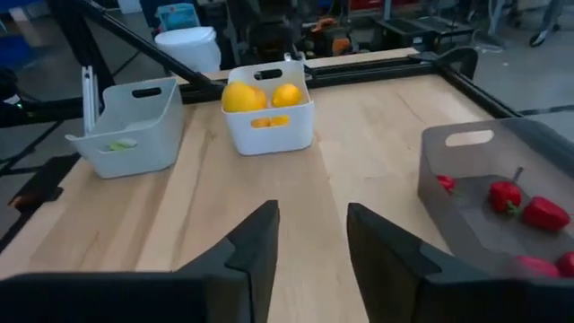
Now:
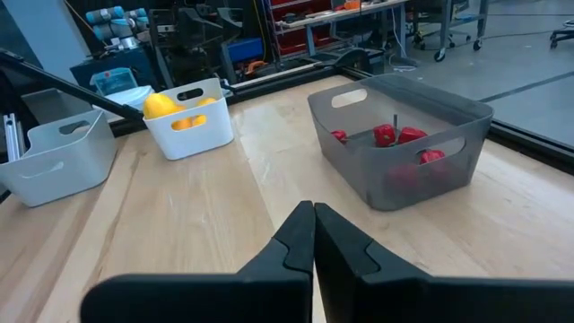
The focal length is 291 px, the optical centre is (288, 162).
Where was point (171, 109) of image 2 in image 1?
[253, 104]
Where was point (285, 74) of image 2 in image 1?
[373, 60]
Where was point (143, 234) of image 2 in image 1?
hidden
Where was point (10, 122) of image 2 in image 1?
[87, 75]
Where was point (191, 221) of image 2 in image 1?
hidden
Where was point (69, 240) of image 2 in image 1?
[139, 237]
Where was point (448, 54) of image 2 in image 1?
[548, 39]
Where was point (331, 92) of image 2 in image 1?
[451, 129]
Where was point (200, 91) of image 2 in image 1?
[279, 72]
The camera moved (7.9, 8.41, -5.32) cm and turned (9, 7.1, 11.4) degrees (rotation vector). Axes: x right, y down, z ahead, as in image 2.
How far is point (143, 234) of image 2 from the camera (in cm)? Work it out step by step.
Same point in image 1: hidden, so can't triangulate
Depth by eye ≈ 34.4 cm
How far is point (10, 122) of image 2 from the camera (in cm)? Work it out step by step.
Same point in image 1: (87, 75)
Lens distortion: small
Corrected for the turn = (87, 75) rotated by (-9, -7.1, -11.4) degrees = (24, 164)
Shift in y = 164 − 122 = 42 px
Pixels from centre = 164 − 162 = 2 px
Depth = (focal length × move down − pixels from centre × move ahead) / shift = (291 × 8.41 − 2 × (-5.32)) / 42 = (2447.31 − (-10.64)) / 42 = 2457.95 / 42 = 58.5 cm
